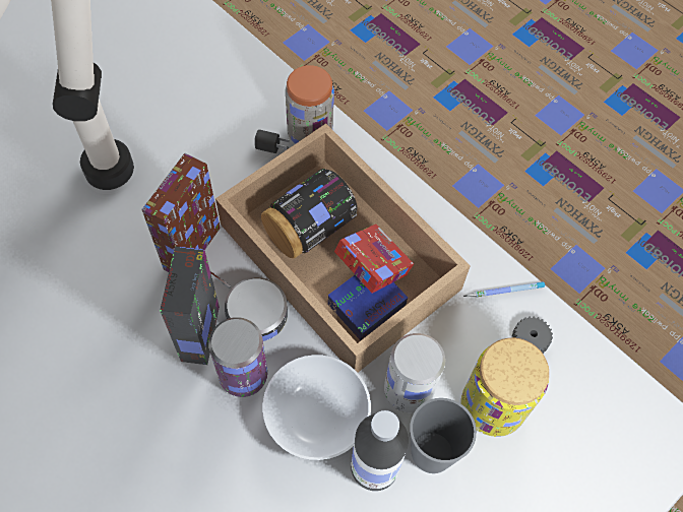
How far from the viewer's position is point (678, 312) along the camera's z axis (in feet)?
6.89

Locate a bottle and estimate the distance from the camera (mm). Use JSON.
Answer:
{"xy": [378, 450], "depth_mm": 934}

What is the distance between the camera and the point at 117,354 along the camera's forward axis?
1144 millimetres

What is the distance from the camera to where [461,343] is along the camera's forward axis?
1.16m

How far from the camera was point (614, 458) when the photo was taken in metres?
1.10

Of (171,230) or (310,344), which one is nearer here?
(171,230)

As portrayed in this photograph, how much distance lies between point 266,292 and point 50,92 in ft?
1.68

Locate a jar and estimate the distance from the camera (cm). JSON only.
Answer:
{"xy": [505, 386], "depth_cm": 98.9}

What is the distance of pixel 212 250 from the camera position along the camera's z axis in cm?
122.0

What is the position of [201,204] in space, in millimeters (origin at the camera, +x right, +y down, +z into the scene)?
(-187, -69, 1131)

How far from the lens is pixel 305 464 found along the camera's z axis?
108.3 cm

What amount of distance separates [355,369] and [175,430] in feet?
0.81

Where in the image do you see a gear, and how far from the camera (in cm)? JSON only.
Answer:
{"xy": [534, 332], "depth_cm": 115.9}

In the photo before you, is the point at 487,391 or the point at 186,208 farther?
the point at 186,208

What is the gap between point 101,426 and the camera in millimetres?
1098

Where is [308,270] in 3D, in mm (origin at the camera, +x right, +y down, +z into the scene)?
(-47, 21, 1206)

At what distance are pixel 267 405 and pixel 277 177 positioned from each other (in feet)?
1.11

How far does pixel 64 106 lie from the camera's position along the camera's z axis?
108.6cm

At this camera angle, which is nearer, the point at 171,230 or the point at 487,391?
the point at 487,391

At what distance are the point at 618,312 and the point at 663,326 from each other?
0.356ft
